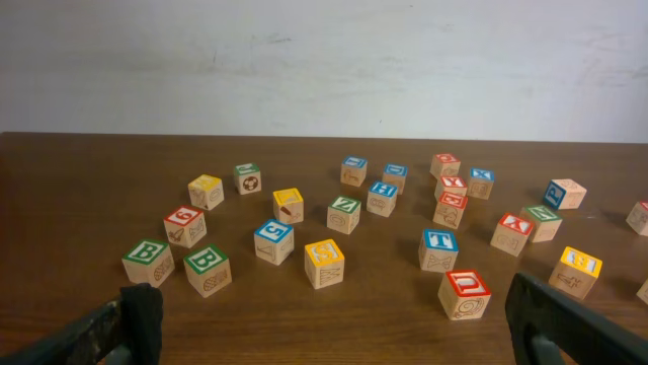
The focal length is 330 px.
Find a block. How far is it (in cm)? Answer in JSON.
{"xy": [464, 293], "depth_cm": 27.5}
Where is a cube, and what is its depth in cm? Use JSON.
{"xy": [147, 262], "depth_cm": 29.4}
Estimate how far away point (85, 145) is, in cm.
56.5
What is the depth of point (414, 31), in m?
0.54
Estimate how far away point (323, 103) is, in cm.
59.4
